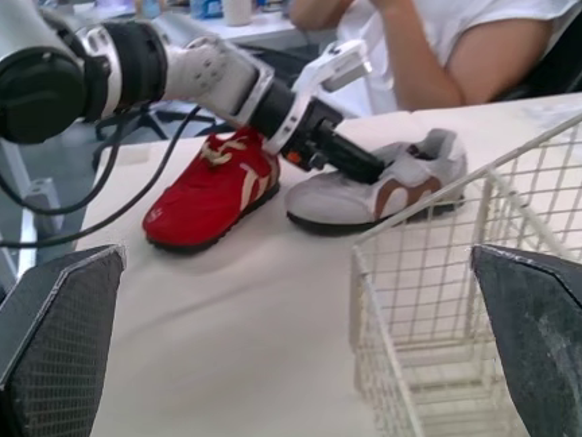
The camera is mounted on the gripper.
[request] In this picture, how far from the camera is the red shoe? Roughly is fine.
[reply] 47 centimeters
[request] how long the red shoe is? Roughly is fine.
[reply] 13 centimeters
